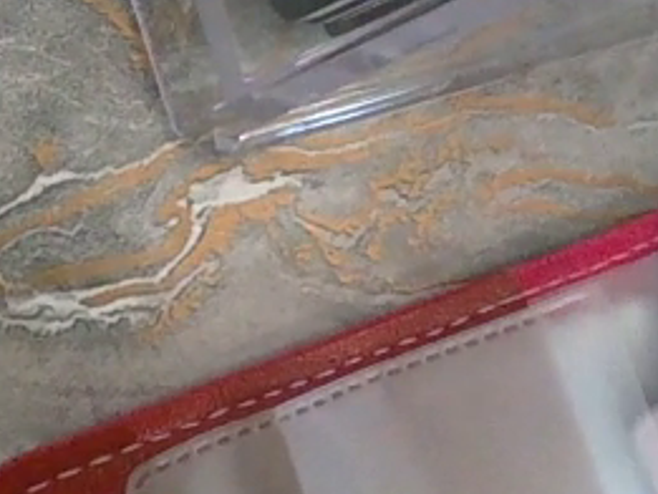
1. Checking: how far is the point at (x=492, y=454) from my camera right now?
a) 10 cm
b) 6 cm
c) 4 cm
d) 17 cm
a
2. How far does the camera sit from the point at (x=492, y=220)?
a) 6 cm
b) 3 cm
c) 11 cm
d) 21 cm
c
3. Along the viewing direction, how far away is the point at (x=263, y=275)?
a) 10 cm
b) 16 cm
a
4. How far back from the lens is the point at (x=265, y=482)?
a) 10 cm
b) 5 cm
a
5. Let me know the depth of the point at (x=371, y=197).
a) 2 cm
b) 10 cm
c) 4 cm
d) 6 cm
b
